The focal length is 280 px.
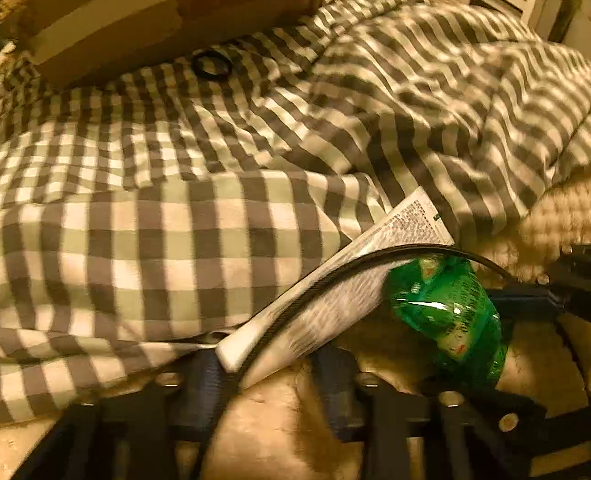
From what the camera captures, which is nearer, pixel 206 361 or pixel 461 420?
pixel 461 420

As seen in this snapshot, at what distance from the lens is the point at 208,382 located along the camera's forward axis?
73mm

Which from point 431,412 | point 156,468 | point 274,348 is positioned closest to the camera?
point 156,468

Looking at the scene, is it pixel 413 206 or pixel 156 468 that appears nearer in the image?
pixel 156 468

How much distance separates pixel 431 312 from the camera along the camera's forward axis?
8.8cm

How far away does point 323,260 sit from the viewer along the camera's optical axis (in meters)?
0.097

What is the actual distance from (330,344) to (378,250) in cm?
3.8

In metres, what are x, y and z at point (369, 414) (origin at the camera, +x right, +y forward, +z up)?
(0.021, 0.063, -0.046)

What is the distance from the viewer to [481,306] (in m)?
0.090

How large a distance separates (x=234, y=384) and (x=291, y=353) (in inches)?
0.84

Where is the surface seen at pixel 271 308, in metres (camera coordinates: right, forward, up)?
(-0.007, 0.089, -0.022)

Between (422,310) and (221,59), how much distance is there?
20.1 cm

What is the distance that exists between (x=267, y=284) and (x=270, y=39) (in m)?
0.188

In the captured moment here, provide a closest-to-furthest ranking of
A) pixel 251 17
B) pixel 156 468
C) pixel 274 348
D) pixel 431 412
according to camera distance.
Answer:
pixel 156 468 < pixel 431 412 < pixel 274 348 < pixel 251 17

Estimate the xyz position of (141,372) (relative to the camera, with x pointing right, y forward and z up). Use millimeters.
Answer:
(-51, 76, -45)

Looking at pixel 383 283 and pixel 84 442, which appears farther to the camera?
pixel 383 283

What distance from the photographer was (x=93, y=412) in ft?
0.162

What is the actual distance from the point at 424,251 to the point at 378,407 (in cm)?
5.9

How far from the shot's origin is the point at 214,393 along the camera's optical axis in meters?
0.071

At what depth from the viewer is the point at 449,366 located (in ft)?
0.305

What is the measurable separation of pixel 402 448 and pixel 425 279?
6.0 centimetres

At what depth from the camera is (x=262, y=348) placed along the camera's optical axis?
0.083m

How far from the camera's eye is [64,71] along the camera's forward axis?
4.70 inches
